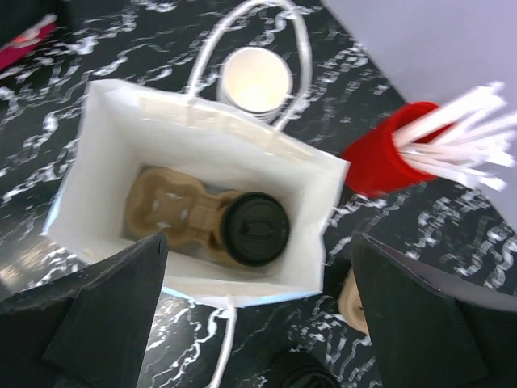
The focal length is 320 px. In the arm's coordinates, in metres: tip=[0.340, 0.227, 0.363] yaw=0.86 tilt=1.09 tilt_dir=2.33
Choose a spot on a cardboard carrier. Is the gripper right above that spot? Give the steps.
Cardboard carrier: pixel (173, 208)
Spot straight below the gripper: (220, 257)
Gap right in the image ≈ -0.070 m
Gap up in the image ≈ 0.073 m
Image right, in the arm's axes = (cos(yaw), sin(yaw)) = (cos(0.86), sin(0.86)) = (0.652, 0.758)
Image up, in the arm's axes = (-sin(yaw), cos(yaw)) = (-0.758, 0.652)
Move = gap right × image right + gap up × image up = -0.070 × (0.652, 0.758) + 0.073 × (-0.758, 0.652) = (-0.101, -0.005) m
Goal = tip + move = (0.340, 0.227) + (-0.101, -0.005) = (0.239, 0.222) m
Distance to move = √((-0.101)² + (-0.005)²) = 0.101 m
Lined up (within 0.02 m)? 0.101 ≥ 0.02, so no
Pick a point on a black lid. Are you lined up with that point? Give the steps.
Black lid: pixel (255, 229)
Spot straight below the gripper: (220, 257)
Gap right in the image ≈ 0.035 m
Gap up in the image ≈ 0.030 m
Image right, in the arm's axes = (cos(yaw), sin(yaw)) = (cos(0.86), sin(0.86)) = (0.652, 0.758)
Image up, in the arm's axes = (-sin(yaw), cos(yaw)) = (-0.758, 0.652)
Move = gap right × image right + gap up × image up = 0.035 × (0.652, 0.758) + 0.030 × (-0.758, 0.652) = (0.000, 0.046) m
Goal = tip + move = (0.340, 0.227) + (0.000, 0.046) = (0.340, 0.273) m
Distance to move = √(0.000² + 0.046²) = 0.046 m
Lined up (within 0.02 m)? 0.046 ≥ 0.02, so no
